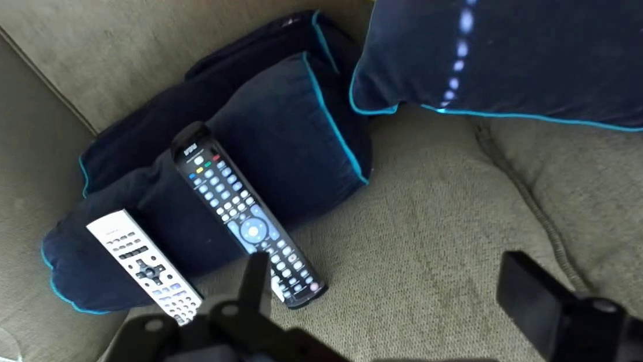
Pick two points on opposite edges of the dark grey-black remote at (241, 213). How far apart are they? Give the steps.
Actual size ≈ 20.9 cm
Opposite edges: (180, 133), (308, 302)
Apparent size = √((308 - 180)² + (302 - 133)²) = 212 px
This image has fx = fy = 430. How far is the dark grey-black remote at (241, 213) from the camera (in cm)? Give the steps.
Depth = focal length × actual size / apparent size = 430 × 20.9 / 212 = 42.4 cm
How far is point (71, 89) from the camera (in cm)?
66.2
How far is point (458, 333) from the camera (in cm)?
39.4
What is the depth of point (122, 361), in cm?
9.4
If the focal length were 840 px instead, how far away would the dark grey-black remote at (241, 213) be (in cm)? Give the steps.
Depth = focal length × actual size / apparent size = 840 × 20.9 / 212 = 82.8 cm
